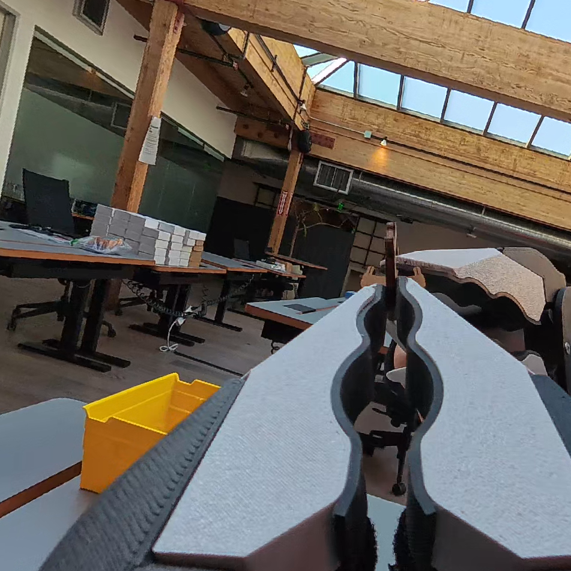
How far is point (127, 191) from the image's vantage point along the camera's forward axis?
4.990m

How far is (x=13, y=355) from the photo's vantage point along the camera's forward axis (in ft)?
10.966

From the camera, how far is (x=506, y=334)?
0.709ft

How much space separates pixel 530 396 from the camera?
0.264 feet

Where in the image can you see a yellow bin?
(137,420)

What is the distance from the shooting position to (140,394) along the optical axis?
0.712 meters

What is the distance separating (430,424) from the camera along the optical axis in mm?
80

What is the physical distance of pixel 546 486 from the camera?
0.063 meters

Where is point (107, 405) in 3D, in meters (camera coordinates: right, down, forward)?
(-0.203, 0.154, 0.642)

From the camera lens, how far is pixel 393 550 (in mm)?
576

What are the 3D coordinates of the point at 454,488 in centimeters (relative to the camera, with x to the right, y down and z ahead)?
(2.6, 3.1, 6.6)
